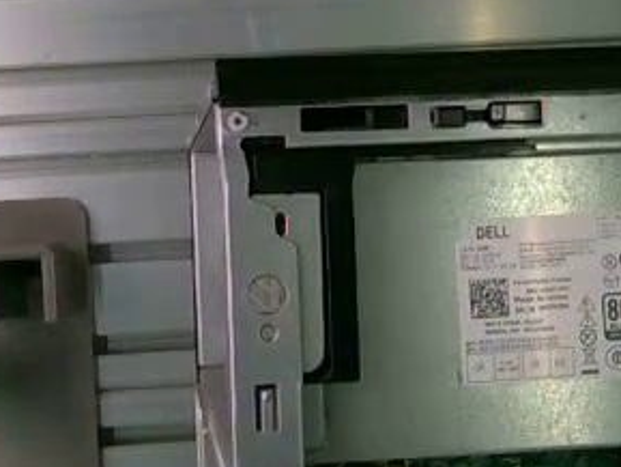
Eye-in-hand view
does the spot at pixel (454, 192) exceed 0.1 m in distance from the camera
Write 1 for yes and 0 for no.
1

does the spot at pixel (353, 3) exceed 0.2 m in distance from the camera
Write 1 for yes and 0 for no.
1

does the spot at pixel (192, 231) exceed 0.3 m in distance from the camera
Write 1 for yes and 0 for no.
1

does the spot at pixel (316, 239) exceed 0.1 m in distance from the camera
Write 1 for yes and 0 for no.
1

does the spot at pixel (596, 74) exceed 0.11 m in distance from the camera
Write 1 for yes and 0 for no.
1

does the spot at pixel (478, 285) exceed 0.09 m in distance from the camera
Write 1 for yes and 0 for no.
1

